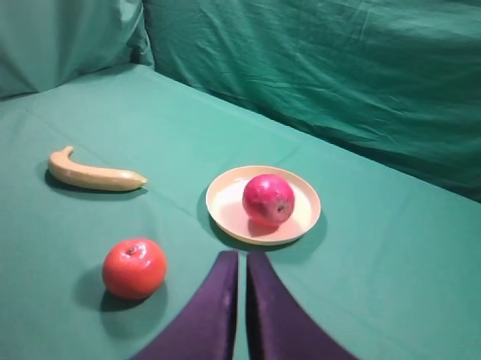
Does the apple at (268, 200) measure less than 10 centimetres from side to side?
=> yes
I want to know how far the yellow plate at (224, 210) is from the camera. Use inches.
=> Depth: 23.6 inches.
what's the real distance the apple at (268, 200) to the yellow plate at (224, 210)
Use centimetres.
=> Around 10.0 centimetres.
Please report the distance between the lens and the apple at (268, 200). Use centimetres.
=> About 52.7 centimetres.
